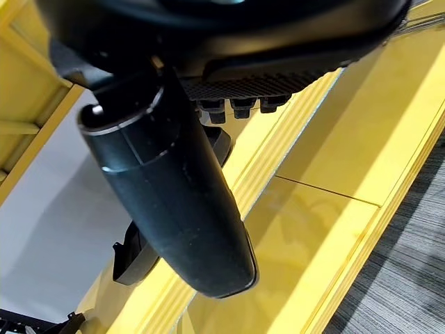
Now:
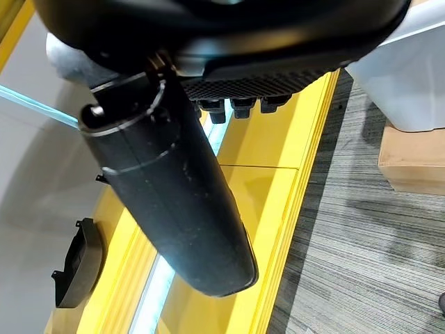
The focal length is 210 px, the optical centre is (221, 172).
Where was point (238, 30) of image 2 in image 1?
on the gripper
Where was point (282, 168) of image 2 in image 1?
[359, 201]
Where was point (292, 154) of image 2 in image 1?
[375, 187]
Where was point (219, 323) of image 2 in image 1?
out of view
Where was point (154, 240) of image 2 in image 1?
on the gripper
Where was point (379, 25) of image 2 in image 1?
on the gripper
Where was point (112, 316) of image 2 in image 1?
[163, 309]
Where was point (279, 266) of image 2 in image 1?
[331, 309]
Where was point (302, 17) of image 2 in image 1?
on the gripper
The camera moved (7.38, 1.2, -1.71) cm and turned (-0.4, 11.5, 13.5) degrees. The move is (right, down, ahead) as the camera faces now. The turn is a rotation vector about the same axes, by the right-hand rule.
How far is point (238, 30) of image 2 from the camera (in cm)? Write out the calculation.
Match in image 1: it moves with the camera, so can't triangulate
Estimated depth: about 4.8 cm
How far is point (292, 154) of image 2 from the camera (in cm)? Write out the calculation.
Match in image 1: (375, 187)
Lens distortion: small
Without the rotation = (375, 187) rotated by (0.4, -11.5, -13.5) degrees = (317, 156)
Disparity in x = 317 - 292 = 25 px
Pixels from centre = 317 - 221 = 96 px
Depth = (focal length * move right - pixels from centre * move ahead) / disparity = (210 * 7.38 - 96 * (-1.71)) / 25 = (1549.8 - (-164.16)) / 25 = 1713.96 / 25 = 68.6 cm
